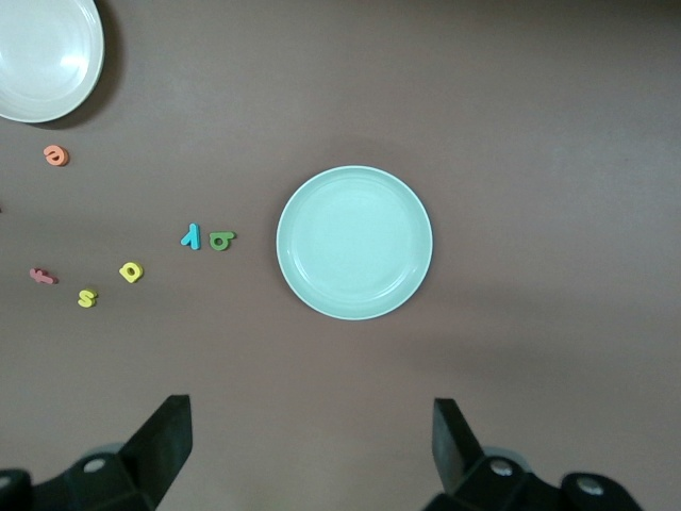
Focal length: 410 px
The spot at pixel (578, 459): less than 150 cm from camera? Write 1 for yes and 0 for no.
1
The spot at pixel (601, 427): less than 110 cm from camera? Write 1 for yes and 0 for no.
1
The spot at pixel (449, 446): less than 20 cm from camera? Write 1 for yes and 0 for no.
1
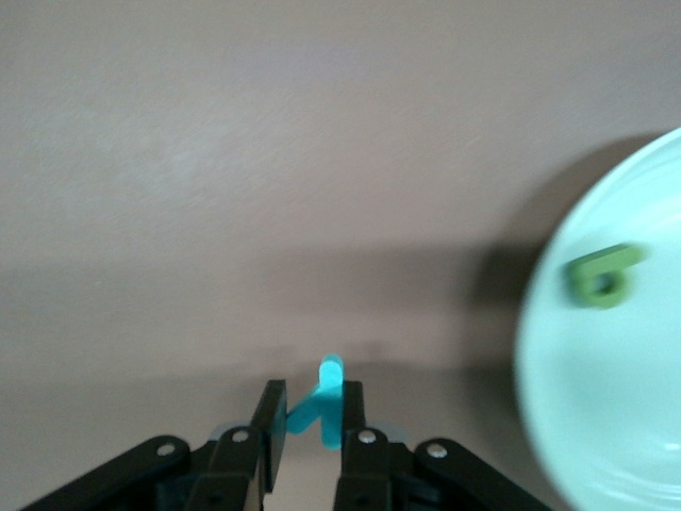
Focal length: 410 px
The spot at pixel (228, 433): less than 26 cm from camera? Write 1 for yes and 0 for no.
1
The spot at pixel (209, 47): less than 10 cm from camera? Write 1 for yes and 0 for no.
0
The spot at pixel (548, 73): less than 10 cm from camera? Write 1 for yes and 0 for no.
0
